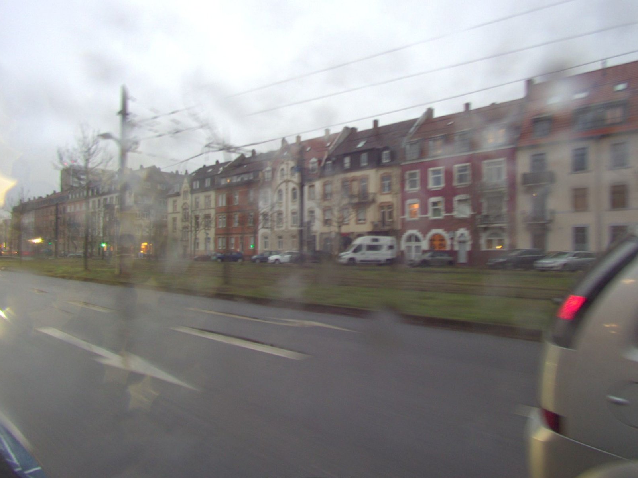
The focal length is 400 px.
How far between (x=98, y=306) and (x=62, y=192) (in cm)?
1386

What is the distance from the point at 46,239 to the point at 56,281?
5115 cm

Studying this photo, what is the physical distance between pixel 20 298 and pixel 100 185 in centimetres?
1116

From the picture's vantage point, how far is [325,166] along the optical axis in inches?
2052

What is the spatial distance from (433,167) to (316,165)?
1698 cm

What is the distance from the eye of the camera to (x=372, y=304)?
8.97m

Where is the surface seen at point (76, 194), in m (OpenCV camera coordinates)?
(-13.12, -2.32, 21.41)

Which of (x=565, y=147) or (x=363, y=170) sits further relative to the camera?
(x=363, y=170)

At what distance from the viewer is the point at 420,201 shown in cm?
4324

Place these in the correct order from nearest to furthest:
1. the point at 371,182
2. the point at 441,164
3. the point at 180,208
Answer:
the point at 441,164, the point at 371,182, the point at 180,208

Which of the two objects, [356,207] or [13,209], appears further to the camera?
[356,207]

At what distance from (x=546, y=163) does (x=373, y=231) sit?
1838 cm

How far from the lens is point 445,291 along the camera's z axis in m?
13.5

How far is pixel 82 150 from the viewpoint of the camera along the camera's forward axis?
21305 mm

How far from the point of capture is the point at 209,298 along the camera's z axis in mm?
11480

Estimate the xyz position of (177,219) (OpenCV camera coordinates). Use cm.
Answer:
(-2689, -359, 7536)

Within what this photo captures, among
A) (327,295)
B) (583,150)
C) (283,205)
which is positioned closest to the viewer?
(327,295)

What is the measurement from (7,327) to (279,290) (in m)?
7.28

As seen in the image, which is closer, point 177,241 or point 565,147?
point 565,147

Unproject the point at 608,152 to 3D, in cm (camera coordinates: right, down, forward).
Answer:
(2365, -685, 3268)

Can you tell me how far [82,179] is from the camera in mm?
21522

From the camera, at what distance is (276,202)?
57.8m

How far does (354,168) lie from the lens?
4887 centimetres
